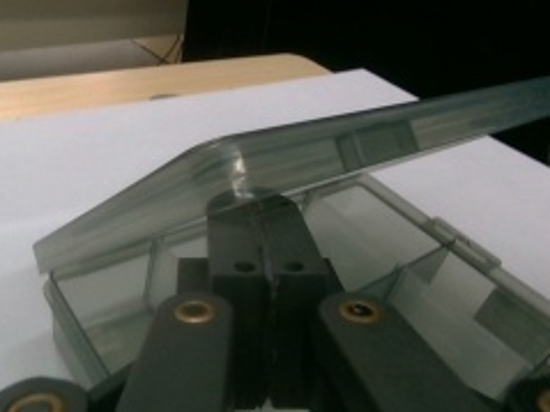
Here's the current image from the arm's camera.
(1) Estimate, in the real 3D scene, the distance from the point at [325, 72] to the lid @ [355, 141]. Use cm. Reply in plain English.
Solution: I'd say 54.9cm.
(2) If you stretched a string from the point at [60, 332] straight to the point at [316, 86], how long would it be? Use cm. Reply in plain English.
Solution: I get 39.3cm.
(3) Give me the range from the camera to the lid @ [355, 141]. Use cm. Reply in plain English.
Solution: It's 10.0cm away.
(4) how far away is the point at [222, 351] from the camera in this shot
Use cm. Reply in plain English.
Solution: Around 6.3cm.
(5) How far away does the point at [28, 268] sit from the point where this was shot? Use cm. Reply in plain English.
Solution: I'd estimate 23.0cm.
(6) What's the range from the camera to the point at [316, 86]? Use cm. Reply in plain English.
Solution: Roughly 51.9cm.
